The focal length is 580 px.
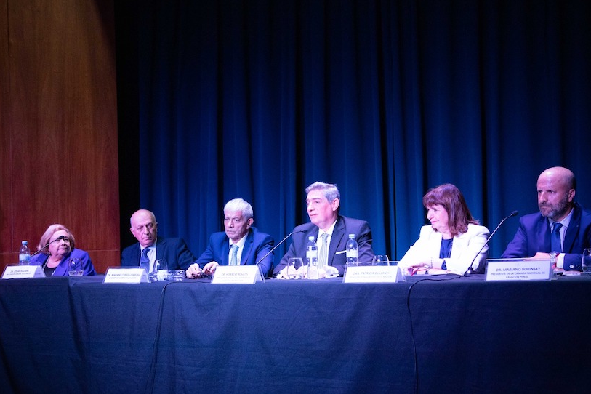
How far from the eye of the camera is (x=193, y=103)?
566 cm

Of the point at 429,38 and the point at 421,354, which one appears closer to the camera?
the point at 421,354

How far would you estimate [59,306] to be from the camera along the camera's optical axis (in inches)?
109

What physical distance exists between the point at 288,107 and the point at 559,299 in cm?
354

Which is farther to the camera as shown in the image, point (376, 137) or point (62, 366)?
point (376, 137)

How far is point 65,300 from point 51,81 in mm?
2684

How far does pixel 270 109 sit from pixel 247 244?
1814 mm

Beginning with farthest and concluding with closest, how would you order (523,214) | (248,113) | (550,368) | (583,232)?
1. (248,113)
2. (523,214)
3. (583,232)
4. (550,368)

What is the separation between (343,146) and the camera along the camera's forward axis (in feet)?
16.8

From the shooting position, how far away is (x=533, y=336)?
2.06 metres

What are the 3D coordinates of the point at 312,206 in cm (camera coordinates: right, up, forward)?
(10, -5, 350)

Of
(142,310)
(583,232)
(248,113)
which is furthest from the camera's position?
(248,113)

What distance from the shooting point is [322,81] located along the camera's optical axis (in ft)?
16.8

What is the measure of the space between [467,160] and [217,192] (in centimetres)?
227

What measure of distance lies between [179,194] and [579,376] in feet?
14.0

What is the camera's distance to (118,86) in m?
5.77

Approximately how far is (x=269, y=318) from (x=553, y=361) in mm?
1069

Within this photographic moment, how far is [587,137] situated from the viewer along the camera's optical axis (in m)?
4.38

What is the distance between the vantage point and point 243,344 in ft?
7.92

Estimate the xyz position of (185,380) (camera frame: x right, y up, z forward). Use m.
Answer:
(-0.48, -0.79, 2.49)

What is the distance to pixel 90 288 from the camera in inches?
107

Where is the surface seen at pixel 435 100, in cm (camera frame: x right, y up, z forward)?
(115, 79, 483)

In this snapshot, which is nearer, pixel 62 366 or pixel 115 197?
pixel 62 366
